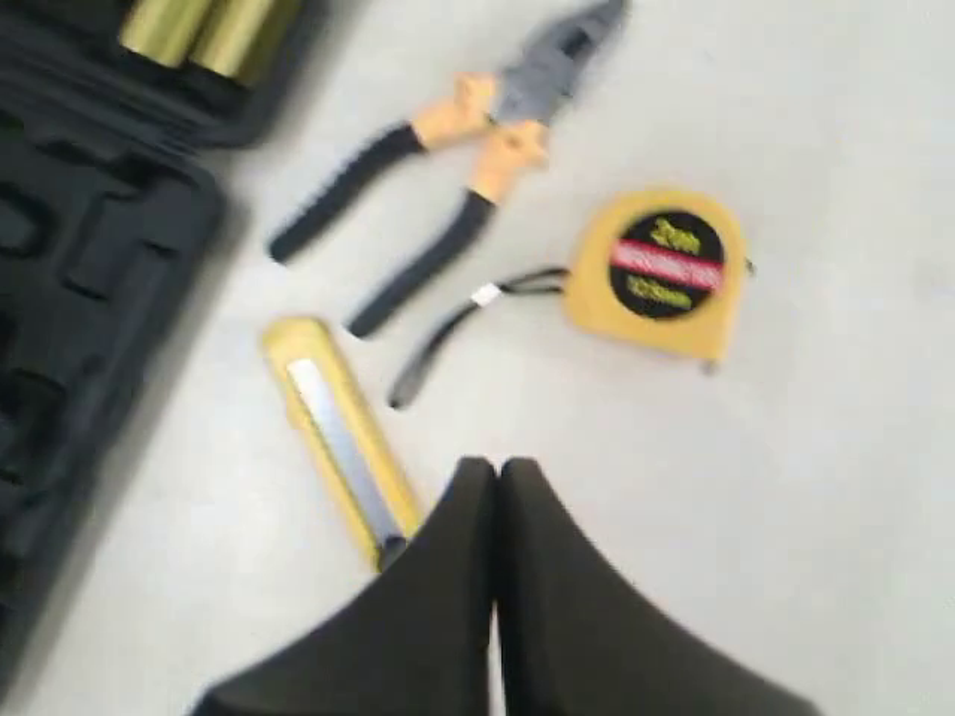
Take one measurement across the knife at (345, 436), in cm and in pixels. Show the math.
True size ≈ 2.5 cm
Opposite edges: (312, 454), (374, 422)
Apparent size = √((374 − 312)² + (454 − 422)²) = 70 px
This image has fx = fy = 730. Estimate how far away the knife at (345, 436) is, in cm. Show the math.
Distance = focal length × true size ÷ apparent size = 730 × 2.5 ÷ 70 = 26.1 cm
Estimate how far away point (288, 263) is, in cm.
27.1
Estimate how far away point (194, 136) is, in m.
0.246
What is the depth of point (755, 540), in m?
0.276
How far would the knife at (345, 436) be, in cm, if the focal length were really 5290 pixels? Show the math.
Distance = focal length × true size ÷ apparent size = 5290 × 2.5 ÷ 70 = 188.9 cm
